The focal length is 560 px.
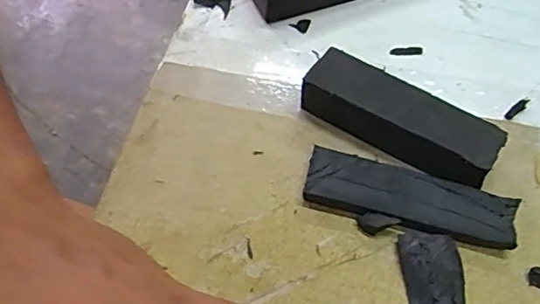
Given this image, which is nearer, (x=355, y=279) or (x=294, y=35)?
(x=355, y=279)

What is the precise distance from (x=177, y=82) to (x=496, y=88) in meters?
0.15

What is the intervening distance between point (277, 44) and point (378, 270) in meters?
0.13

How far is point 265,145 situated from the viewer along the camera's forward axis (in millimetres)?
243

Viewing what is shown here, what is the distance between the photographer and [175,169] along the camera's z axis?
23.7cm

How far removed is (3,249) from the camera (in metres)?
0.17

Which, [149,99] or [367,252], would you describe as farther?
[149,99]

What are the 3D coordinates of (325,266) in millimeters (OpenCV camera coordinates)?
(21, 43, 213)

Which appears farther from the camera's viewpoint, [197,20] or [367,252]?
[197,20]

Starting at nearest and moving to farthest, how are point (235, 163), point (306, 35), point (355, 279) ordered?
point (355, 279) → point (235, 163) → point (306, 35)

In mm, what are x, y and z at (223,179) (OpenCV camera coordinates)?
(-19, 11, 234)

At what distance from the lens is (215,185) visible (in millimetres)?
233

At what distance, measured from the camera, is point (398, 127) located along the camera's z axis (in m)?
0.22

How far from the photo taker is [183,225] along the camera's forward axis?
22.2cm

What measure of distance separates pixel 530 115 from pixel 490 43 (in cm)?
4.6

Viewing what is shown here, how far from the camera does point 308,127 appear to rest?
0.25 metres

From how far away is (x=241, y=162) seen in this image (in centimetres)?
23.9

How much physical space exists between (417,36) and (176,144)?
13.1cm

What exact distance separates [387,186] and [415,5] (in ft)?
0.39

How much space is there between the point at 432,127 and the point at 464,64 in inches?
2.57

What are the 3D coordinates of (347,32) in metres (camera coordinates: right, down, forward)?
(0.039, -0.060, 0.284)

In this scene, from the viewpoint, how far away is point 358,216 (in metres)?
0.22

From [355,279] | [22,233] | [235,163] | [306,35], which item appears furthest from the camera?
[306,35]
